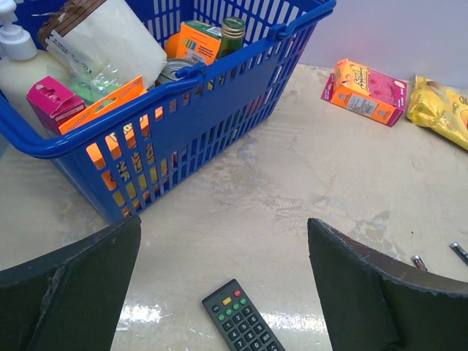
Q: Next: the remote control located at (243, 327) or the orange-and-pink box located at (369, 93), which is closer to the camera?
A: remote control
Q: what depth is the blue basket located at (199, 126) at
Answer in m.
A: 0.329
